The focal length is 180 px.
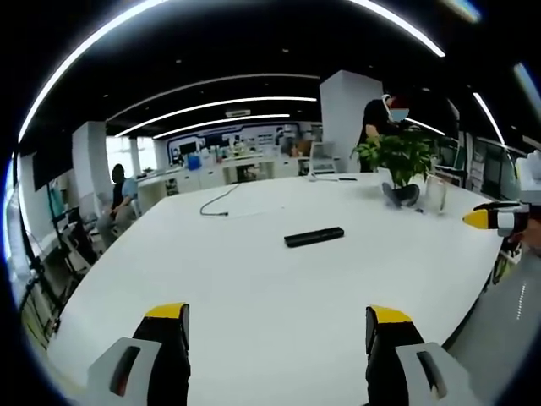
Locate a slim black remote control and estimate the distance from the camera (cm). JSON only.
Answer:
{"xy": [314, 237], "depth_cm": 42.5}

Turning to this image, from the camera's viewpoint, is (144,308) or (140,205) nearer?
(144,308)

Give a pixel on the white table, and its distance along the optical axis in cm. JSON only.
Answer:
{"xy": [254, 288], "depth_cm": 29.6}

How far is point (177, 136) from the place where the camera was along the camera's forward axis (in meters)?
4.26

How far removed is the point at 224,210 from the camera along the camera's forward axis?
26.60 inches

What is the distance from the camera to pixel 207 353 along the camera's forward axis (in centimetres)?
17.3

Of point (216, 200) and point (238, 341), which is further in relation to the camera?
point (216, 200)

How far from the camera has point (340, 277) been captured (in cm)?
30.2

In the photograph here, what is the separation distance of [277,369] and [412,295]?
24.6 centimetres

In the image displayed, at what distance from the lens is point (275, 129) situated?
432.2 cm

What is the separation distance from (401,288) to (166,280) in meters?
0.46

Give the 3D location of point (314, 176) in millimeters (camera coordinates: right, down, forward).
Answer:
(211, -246, 1039)

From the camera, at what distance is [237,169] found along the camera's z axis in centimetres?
356.2

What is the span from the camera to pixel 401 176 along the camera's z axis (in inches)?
23.84

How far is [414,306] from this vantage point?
201mm

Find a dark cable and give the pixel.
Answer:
[224,214]

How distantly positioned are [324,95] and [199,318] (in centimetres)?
406.7

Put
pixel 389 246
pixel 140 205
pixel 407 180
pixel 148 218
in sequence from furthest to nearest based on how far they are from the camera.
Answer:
pixel 140 205
pixel 148 218
pixel 407 180
pixel 389 246

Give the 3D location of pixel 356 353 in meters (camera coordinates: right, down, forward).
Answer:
(0.096, 0.170, 0.160)

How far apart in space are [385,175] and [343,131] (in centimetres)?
263.1
